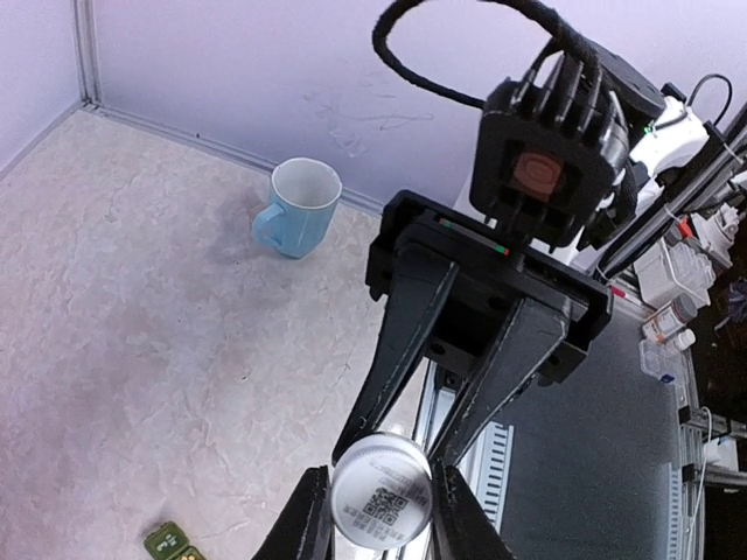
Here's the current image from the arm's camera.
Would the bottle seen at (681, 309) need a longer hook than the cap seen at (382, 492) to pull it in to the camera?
Yes.
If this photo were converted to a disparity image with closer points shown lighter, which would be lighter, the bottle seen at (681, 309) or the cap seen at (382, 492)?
The cap.
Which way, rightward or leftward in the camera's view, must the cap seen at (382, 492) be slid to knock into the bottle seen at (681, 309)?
Rightward.
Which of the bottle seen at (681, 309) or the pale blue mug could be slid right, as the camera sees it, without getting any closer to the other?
The bottle.
